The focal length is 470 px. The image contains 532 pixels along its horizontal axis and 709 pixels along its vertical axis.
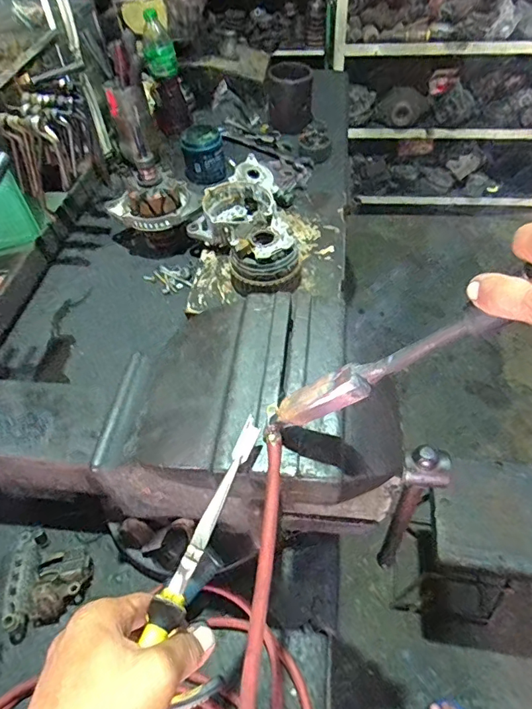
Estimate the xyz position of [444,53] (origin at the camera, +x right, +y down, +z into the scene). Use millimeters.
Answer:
(737, -1241, 1918)

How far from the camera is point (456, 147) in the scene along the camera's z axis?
7.526 ft

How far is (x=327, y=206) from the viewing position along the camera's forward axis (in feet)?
3.295

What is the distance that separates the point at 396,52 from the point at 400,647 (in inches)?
83.05

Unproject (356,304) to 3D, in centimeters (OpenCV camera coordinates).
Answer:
(42.3, -23.3, 216.7)

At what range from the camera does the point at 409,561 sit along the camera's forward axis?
1383 millimetres

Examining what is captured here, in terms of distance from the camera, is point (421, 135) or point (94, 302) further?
point (421, 135)

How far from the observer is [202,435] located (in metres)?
0.390

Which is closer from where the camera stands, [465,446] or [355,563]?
[355,563]

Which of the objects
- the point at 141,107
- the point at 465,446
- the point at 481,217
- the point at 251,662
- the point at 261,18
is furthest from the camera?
the point at 481,217

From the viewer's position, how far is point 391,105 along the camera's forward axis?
2066 millimetres

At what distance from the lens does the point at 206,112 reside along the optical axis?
4.367 ft

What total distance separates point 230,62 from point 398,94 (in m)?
1.019

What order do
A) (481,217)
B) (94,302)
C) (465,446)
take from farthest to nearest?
1. (481,217)
2. (465,446)
3. (94,302)

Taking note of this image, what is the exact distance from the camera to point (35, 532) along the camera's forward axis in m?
0.592

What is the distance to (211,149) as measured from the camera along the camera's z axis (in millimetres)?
1071

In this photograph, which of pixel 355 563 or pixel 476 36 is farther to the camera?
pixel 476 36

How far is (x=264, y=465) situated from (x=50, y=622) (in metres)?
0.371

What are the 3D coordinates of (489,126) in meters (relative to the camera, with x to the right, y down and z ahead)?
(1.051, -1.069, 2.185)

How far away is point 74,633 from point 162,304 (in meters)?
0.654

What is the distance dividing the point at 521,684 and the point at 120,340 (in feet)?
4.246

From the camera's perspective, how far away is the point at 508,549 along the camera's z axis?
0.903 m

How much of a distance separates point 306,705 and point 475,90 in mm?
2377
